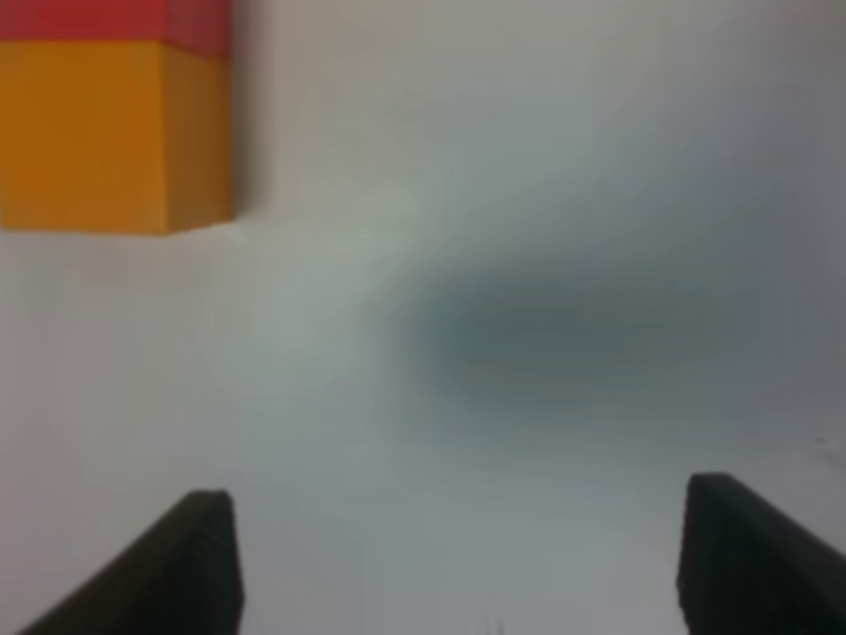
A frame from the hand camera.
Direction in the image for moving the red block at pixel 194,25 to the orange block at pixel 115,126? Answer up or down.

Down.

Which horizontal direction in the frame should the gripper slide to get away from the orange block at pixel 115,126?

Right.

Would the red block at pixel 194,25 be described as being to the right of the gripper? True or false?

False.

